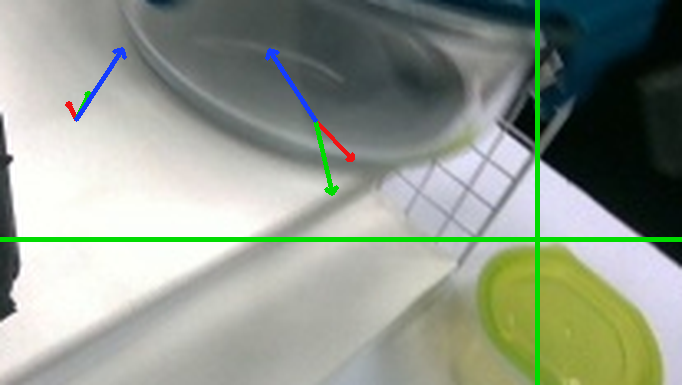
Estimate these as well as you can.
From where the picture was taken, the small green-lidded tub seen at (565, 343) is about 38.2 centimeters away.
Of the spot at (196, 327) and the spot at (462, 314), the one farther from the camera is the spot at (462, 314).
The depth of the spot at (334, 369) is 37.7 centimeters.
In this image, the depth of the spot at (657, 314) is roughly 52.0 centimeters.
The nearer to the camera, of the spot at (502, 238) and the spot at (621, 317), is the spot at (621, 317).
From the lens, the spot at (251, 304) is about 38.5 centimeters away.
